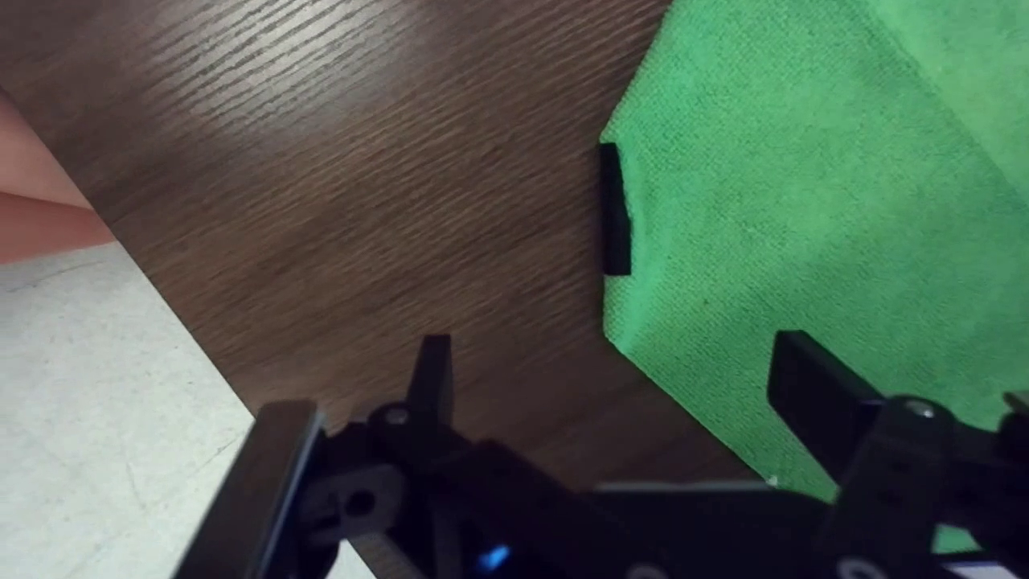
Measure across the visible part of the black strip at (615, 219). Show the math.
Actual span ≈ 5.2 cm
Opposite edges: (613, 143), (617, 275)
Span in pixels = √((617 − 613)² + (275 − 143)²) = 132 px
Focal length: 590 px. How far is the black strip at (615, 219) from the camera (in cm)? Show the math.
Distance from the camera = focal length × actual span / span in pixels = 590 × 5.2 / 132 = 23.2 cm
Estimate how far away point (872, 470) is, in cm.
9.2
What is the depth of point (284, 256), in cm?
23.8
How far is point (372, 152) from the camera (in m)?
0.228
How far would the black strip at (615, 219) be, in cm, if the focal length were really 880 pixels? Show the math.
Distance from the camera = focal length × actual span / span in pixels = 880 × 5.2 / 132 = 34.7 cm
